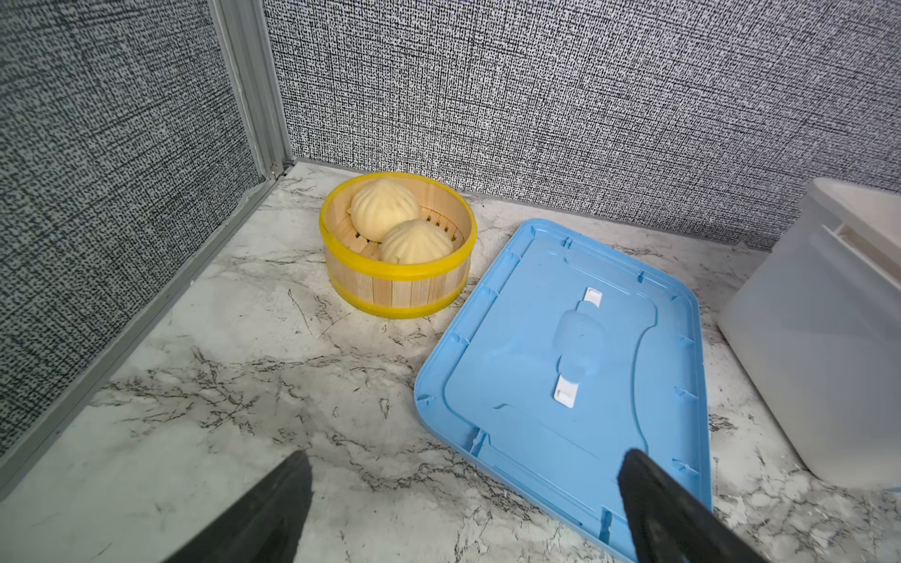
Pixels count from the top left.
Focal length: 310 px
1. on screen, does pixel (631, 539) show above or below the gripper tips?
below
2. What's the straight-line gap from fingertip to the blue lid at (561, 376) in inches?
9.1
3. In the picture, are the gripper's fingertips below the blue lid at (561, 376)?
yes
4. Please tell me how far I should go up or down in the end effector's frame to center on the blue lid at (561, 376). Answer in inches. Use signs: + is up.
-4.7
